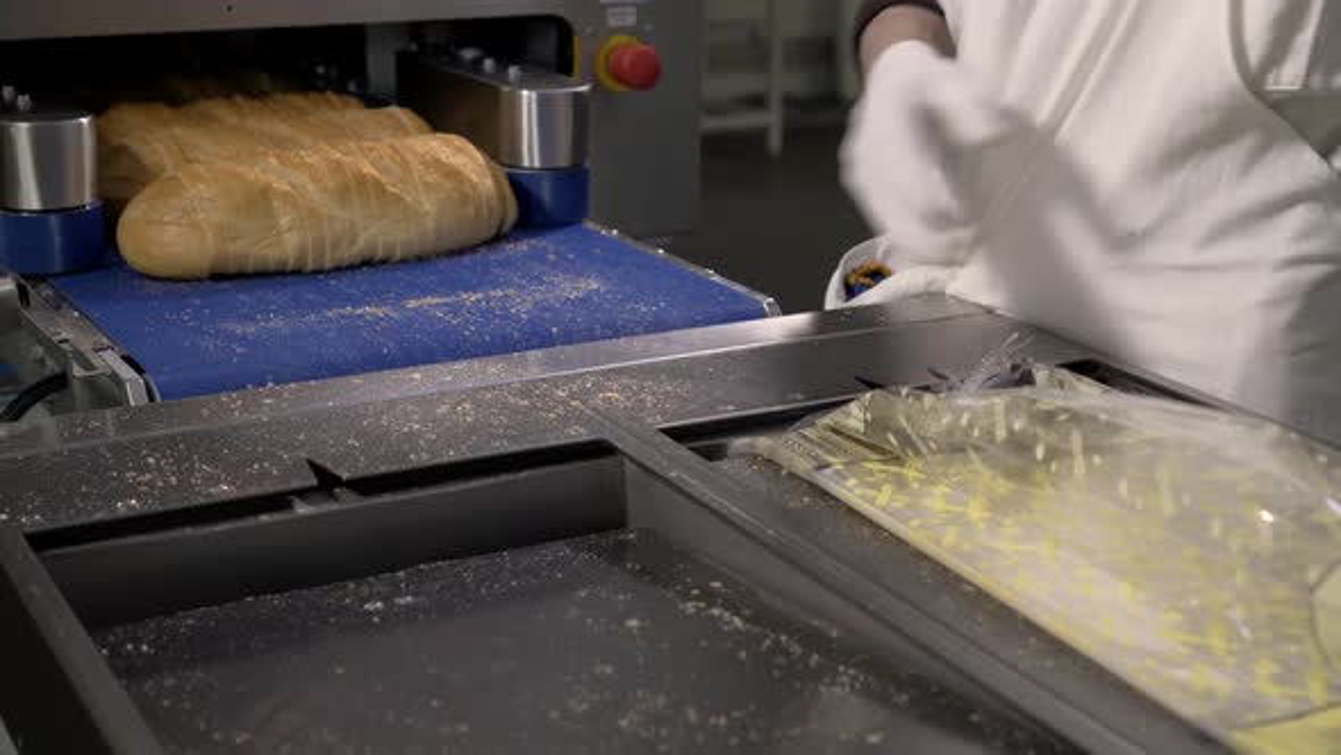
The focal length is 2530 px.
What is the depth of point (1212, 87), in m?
1.62
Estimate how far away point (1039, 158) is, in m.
1.69
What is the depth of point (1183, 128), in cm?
163.1
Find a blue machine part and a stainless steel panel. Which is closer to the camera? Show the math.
Blue machine part: at (401, 308), depth: about 204.0 cm
Stainless steel panel: at (498, 108), depth: about 227.2 cm
Depths: 204.0 < 227.2
Closer to the camera: blue machine part
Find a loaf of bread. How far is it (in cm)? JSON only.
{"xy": [317, 208], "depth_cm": 211.2}
